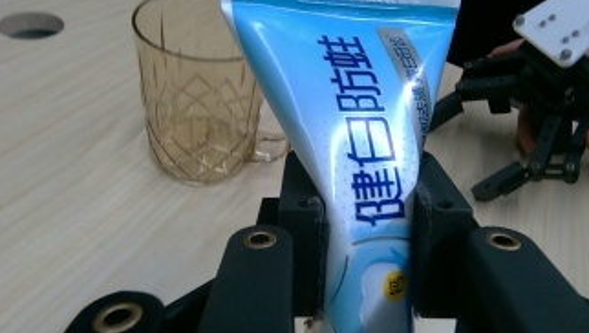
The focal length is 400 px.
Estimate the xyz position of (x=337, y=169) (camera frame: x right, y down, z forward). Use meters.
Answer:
(0.009, 0.001, 0.083)

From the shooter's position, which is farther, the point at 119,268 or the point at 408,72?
the point at 119,268

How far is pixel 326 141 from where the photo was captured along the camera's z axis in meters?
0.08

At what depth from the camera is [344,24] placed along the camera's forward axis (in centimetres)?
9.4

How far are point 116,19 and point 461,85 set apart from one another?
13.06 inches

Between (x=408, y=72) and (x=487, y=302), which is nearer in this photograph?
(x=487, y=302)

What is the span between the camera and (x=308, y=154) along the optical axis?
8.5 cm

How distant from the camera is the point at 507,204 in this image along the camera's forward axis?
1.021ft

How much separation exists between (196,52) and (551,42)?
0.24 m

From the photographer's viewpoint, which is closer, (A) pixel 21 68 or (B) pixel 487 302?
(B) pixel 487 302

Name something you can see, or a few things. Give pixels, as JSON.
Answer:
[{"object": "amber cut-glass mug", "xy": [192, 86]}]

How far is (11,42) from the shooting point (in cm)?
33.8

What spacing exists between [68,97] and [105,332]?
0.972 feet

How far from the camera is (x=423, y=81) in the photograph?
9.1 cm

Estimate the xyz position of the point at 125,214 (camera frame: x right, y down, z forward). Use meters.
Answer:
(-0.101, 0.029, 0.246)

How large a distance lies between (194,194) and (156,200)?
0.02m

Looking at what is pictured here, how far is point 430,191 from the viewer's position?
0.08m

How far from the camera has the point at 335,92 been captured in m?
0.09
